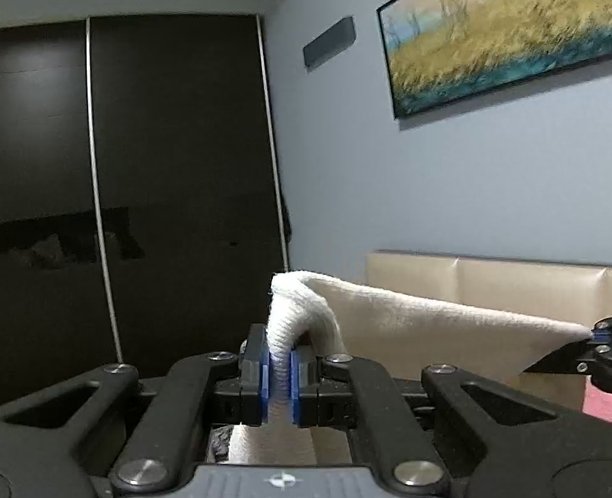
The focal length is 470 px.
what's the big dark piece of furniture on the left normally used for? it's normally used for storing clothes and other belongings.
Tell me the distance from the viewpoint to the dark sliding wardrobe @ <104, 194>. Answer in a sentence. The distance between the camera and the dark sliding wardrobe @ <104, 194> comes out to 5.9 feet.
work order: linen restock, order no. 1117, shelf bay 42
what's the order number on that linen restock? the order number is 1117.
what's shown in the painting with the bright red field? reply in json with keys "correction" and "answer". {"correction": "the field in the painting is golden yellow, not bright red", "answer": "a grassy landscape"}
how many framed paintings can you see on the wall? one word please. one
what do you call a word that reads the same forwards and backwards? it's called a palindrome.
